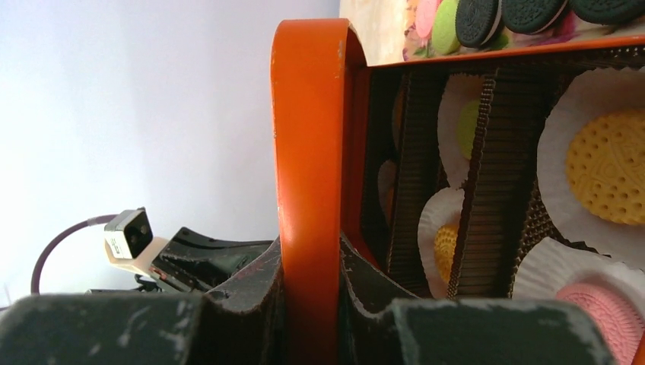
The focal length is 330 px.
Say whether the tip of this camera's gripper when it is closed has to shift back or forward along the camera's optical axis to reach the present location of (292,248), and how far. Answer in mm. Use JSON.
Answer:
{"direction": "back", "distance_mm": 62}

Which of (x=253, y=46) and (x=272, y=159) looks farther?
(x=272, y=159)

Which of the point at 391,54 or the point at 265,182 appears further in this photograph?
the point at 265,182

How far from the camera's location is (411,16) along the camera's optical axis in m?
0.34

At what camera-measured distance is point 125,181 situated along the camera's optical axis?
2.618 ft

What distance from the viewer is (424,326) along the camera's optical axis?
0.03 meters

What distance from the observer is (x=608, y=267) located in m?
0.16

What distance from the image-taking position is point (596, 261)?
0.16 meters

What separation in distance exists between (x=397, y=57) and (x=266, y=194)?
0.55 meters

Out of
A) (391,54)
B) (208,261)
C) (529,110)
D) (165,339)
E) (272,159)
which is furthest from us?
(272,159)

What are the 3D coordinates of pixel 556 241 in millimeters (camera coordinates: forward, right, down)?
(185, 132, 32)

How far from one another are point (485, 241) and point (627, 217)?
7.8 cm

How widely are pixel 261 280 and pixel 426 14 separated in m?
0.32

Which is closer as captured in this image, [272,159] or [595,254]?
[595,254]

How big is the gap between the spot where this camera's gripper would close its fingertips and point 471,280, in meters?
0.13

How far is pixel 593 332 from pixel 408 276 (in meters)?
0.30

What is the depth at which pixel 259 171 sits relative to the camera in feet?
2.75

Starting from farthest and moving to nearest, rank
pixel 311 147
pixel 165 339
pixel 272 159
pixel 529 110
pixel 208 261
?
pixel 272 159, pixel 208 261, pixel 529 110, pixel 311 147, pixel 165 339

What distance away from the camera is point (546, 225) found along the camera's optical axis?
0.635ft

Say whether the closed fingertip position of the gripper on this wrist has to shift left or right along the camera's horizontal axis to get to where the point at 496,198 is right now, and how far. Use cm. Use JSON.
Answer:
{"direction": "right", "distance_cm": 11.0}

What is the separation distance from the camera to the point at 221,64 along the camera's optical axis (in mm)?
731

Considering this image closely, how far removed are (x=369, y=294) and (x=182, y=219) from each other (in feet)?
2.85

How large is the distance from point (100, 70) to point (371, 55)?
1.933 feet

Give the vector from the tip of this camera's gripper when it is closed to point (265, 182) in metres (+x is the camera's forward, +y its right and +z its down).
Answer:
(0.705, -0.144, -0.025)

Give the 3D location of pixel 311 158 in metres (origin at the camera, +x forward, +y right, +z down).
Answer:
(0.082, -0.003, -0.006)

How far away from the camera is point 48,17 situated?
0.65 meters

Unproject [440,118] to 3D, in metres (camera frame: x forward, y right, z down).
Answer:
(0.280, 0.100, -0.057)
